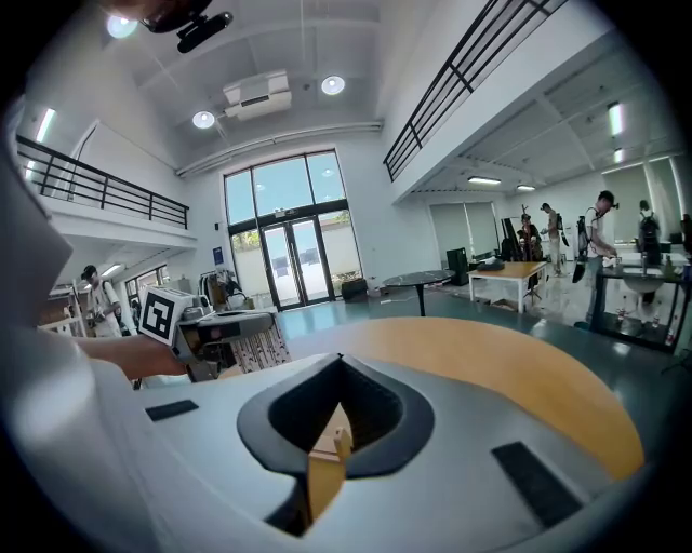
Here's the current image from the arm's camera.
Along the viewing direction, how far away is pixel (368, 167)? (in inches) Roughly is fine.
Approximately 149 in.
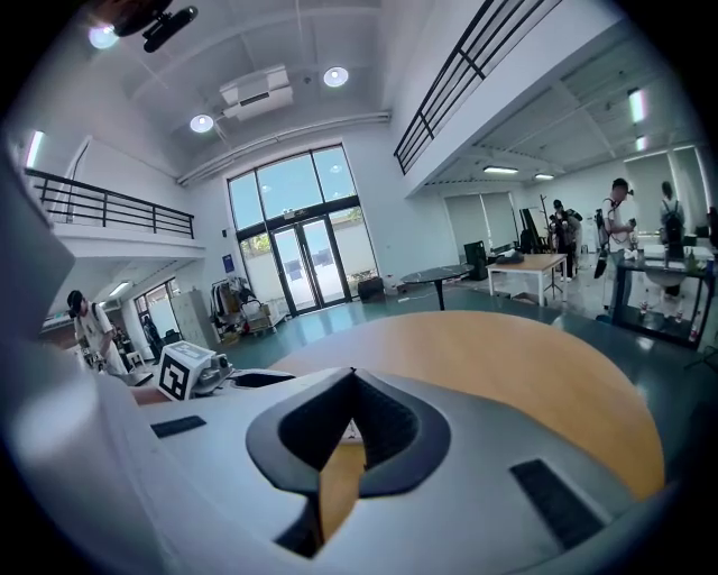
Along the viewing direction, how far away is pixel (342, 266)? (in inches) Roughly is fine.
Approximately 163 in.
